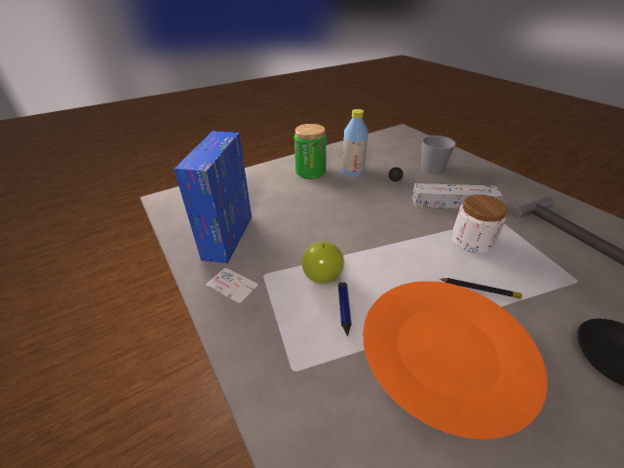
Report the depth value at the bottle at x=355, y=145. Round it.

35 in

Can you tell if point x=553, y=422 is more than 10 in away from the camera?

yes

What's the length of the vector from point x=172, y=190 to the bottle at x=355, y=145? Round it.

20 in

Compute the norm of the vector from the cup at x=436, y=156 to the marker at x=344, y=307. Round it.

22 in

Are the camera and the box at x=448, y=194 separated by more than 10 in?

yes

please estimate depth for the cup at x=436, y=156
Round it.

36 in

